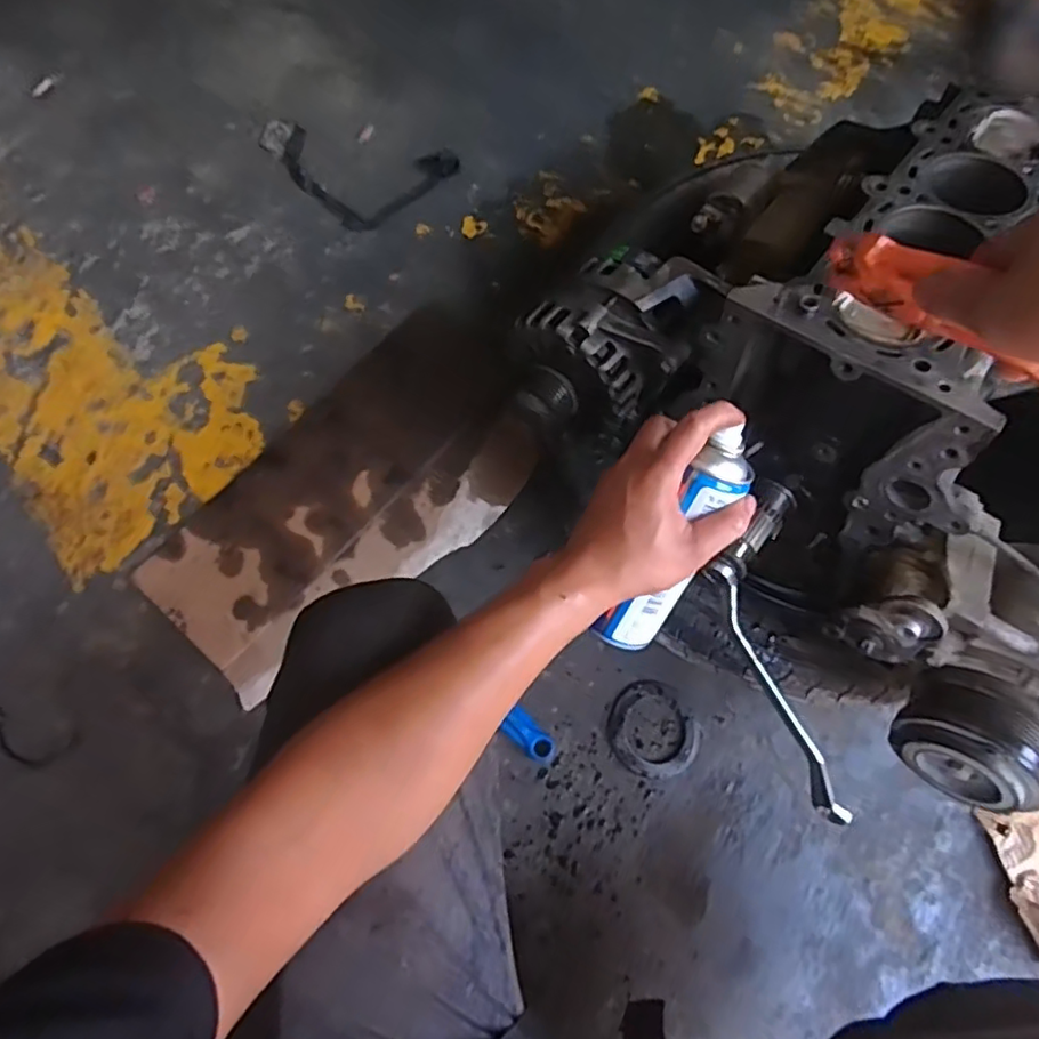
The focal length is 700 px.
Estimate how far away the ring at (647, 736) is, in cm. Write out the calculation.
Endpoints: (651, 679), (651, 781)
Actual span ~ 10.8 cm
Span in the image = 781 - 679 = 102 px
Depth = focal length * actual span / span in the image = 700 * 10.8 / 102 = 74.1 cm
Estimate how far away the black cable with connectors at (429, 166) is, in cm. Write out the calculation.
Endpoints: (260, 135), (460, 170)
Actual span ~ 28.2 cm
Span in the image = sqrt((460 - 260)**2 + (170 - 135)**2) = 203 px
Depth = focal length * actual span / span in the image = 700 * 28.2 / 203 = 97.2 cm
